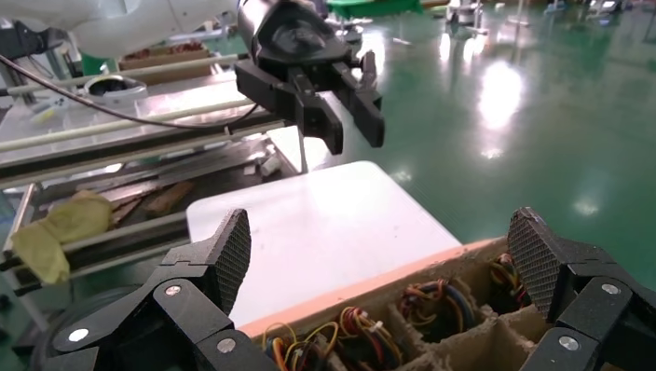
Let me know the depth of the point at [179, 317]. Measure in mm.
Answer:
Somewhere near 91 millimetres.
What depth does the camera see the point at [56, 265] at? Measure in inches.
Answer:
54.1 inches.
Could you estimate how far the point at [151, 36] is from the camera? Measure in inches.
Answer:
It's roughly 17.8 inches from the lens.
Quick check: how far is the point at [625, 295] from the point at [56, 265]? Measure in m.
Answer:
Around 1.625 metres, point to point.
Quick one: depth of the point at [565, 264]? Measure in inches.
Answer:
Estimated at 4.1 inches.
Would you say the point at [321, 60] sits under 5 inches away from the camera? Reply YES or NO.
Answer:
NO
